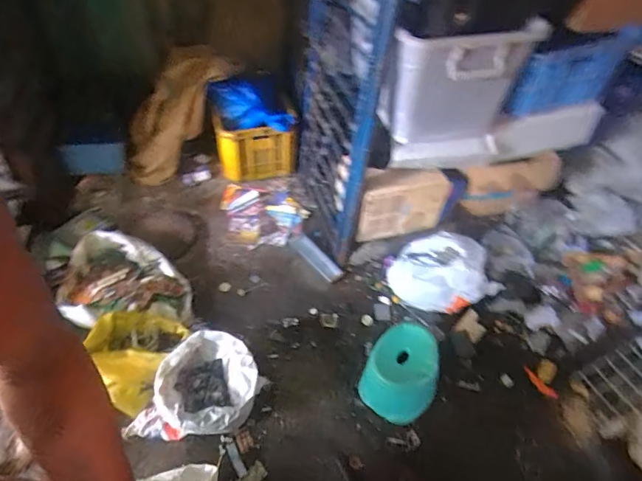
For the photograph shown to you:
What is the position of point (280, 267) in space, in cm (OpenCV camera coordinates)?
(-17.0, 11.2, 176.4)

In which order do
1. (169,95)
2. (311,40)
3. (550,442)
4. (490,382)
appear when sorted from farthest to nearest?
1. (169,95)
2. (311,40)
3. (490,382)
4. (550,442)

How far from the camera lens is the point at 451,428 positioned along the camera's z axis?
4.581 feet

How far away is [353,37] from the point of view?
1346 mm

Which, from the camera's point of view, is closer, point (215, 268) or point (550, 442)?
point (550, 442)

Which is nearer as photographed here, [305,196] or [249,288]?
[249,288]

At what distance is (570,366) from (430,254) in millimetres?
602

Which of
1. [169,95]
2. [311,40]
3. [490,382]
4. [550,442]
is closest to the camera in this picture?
[550,442]

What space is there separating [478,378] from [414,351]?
11.94 inches

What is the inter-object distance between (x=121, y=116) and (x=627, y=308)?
2.258 meters

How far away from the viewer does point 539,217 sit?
1.788 m

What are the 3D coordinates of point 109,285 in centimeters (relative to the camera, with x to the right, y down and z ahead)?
(-76.6, 16.2, 154.0)

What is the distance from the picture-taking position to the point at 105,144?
1.901m

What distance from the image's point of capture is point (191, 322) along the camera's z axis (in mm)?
1513

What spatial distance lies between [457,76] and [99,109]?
5.002 ft

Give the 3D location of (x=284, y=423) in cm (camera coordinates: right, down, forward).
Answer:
(-11.9, 59.6, 138.2)

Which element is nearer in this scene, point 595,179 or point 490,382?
point 490,382

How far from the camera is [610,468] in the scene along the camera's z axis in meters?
1.223

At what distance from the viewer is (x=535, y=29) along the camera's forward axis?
1099 millimetres

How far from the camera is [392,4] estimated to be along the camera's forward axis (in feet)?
3.633

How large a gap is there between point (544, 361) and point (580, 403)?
162mm

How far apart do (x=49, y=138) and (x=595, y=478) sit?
2.359 m

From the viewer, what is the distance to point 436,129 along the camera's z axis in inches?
52.51
